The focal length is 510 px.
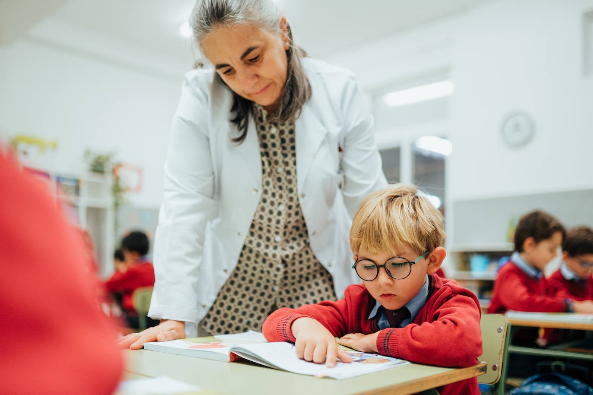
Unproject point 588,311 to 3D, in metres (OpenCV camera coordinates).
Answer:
(1.52, 0.60, 2.64)

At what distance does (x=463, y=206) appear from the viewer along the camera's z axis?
5480mm

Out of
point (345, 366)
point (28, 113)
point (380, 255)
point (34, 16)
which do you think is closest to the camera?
point (345, 366)

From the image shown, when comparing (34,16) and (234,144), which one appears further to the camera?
(34,16)

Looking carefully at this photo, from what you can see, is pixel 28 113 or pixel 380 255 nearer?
pixel 380 255

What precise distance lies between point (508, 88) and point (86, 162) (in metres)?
5.01

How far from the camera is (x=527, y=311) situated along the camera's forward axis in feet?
8.63

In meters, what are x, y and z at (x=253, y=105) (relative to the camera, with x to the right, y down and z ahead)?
(-0.12, -0.26, 1.43)

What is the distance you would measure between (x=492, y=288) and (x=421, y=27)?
316cm

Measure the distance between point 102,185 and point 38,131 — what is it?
37.1 inches

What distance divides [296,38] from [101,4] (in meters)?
4.99

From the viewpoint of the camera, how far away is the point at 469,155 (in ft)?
18.2

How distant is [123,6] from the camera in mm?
5773

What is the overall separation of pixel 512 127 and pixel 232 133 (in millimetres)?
4560

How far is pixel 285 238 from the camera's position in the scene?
141cm

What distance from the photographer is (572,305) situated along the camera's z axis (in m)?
2.67

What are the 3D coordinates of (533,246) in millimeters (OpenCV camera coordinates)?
(1303, 272, 2783)

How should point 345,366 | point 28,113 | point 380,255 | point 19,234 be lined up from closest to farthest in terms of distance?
point 19,234 < point 345,366 < point 380,255 < point 28,113

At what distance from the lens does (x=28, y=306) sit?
30 centimetres

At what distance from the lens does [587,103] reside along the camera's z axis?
4.76 m

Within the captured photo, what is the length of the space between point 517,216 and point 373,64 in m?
2.76

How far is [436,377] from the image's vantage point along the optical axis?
786mm

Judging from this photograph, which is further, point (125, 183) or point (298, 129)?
point (125, 183)
